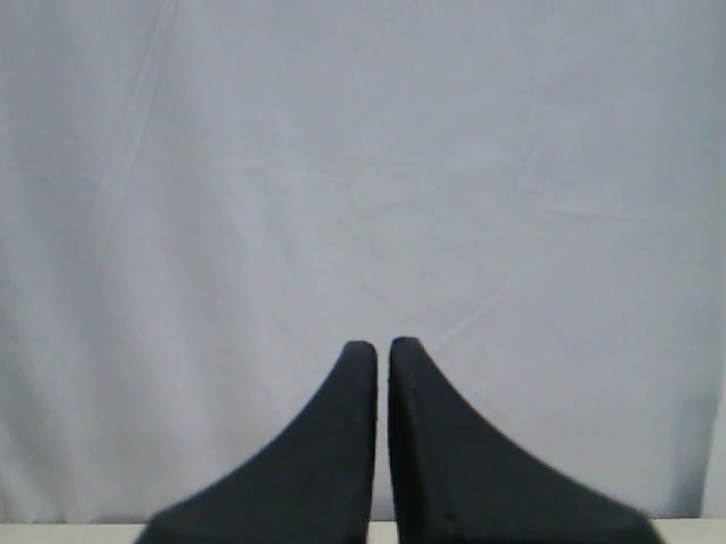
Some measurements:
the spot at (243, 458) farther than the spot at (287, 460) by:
635 mm
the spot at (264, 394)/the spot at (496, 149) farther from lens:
the spot at (264, 394)
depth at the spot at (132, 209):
635 mm
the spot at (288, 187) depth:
606 mm
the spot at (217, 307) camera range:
657 mm
